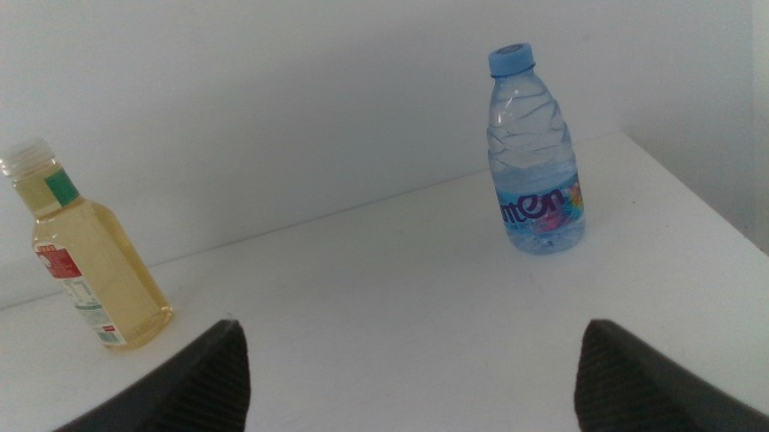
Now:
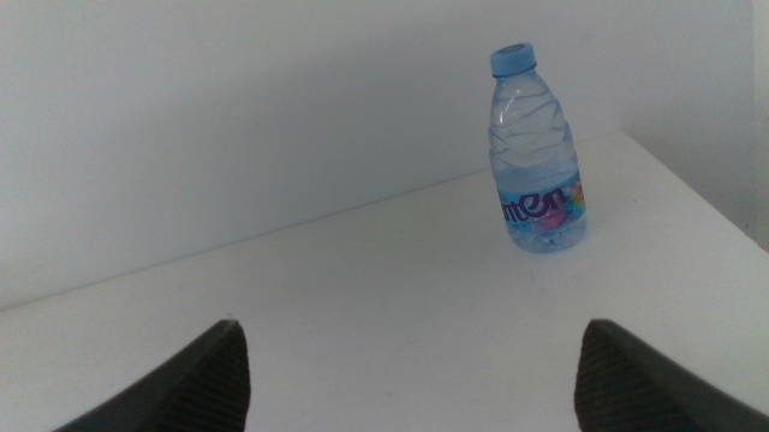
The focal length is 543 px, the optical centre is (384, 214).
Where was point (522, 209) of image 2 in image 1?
[520, 210]
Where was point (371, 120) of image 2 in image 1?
[370, 121]
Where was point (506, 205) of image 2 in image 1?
[504, 206]
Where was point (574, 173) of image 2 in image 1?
[573, 174]
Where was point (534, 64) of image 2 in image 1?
[532, 64]
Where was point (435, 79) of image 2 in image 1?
[434, 80]
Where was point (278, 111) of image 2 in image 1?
[276, 111]
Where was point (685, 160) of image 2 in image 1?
[684, 161]
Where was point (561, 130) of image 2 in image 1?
[560, 131]
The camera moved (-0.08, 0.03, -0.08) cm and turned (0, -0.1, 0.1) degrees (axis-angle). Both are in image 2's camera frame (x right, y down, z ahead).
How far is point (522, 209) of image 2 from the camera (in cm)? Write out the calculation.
In image 1: (520, 210)
Lens distortion: small
With the camera's turn undone = (520, 210) rotated by (0, 0.1, -0.1) degrees = (521, 210)
Disparity in x = 521 - 522 = -1 px, too small to triangulate
Depth: about 42.4 cm
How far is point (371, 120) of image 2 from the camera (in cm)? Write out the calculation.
In image 1: (370, 121)
Lens distortion: small
With the camera's turn undone = (370, 121) rotated by (0, 0.1, -0.1) degrees = (371, 121)
Disparity in y = 121 - 120 = 1 px, too small to triangulate
Depth: about 60.7 cm
